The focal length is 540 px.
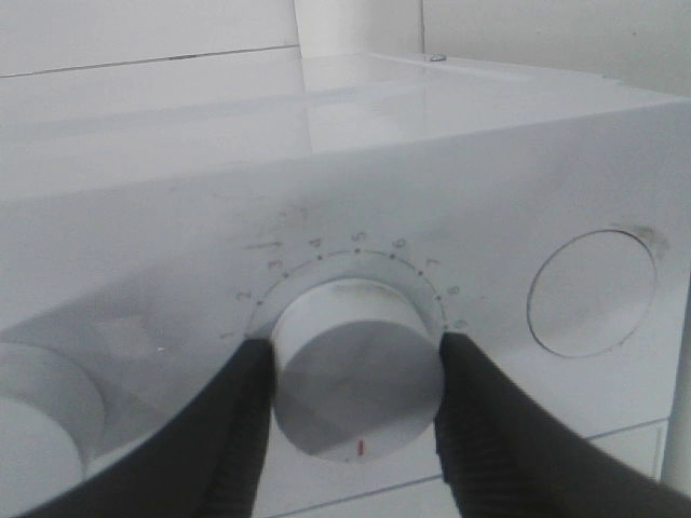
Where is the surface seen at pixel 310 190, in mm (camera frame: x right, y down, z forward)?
(-7, -10, 109)

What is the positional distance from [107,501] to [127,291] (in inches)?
2.24

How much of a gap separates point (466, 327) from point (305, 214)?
50 millimetres

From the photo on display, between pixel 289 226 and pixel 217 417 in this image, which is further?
pixel 289 226

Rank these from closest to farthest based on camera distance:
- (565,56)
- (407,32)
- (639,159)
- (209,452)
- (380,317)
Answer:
(209,452) < (380,317) < (639,159) < (565,56) < (407,32)

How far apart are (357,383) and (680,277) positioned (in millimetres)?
91

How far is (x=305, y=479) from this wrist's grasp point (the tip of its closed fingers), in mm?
35

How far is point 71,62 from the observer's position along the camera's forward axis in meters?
0.68

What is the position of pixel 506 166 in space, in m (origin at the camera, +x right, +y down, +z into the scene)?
(0.035, -0.016, 0.119)

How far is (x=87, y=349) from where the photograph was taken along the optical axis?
0.370 feet

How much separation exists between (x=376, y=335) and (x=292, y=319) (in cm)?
1.8

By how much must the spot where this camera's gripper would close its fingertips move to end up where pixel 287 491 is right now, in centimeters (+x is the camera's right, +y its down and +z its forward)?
(-1.5, 3.2, 1.6)

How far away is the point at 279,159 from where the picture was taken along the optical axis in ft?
0.35

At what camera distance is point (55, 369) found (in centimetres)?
10.8

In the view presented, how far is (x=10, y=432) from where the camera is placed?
0.10 m

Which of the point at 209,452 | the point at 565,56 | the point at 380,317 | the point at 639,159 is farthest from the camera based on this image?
the point at 565,56

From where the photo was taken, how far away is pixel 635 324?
14.3 cm

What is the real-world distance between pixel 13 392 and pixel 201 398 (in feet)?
0.12

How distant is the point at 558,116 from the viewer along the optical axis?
12.1 cm

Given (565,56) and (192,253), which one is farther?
(565,56)

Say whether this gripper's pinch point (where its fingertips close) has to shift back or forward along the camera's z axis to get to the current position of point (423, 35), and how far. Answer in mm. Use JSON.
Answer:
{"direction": "forward", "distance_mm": 230}

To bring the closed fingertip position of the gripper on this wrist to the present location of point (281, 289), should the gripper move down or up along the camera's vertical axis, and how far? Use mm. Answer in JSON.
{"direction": "up", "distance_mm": 20}

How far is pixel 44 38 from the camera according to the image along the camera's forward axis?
66.2cm

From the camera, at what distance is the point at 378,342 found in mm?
107

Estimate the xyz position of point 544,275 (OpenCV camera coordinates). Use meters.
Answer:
(0.048, 0.009, 0.131)

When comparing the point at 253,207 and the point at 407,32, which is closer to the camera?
the point at 253,207
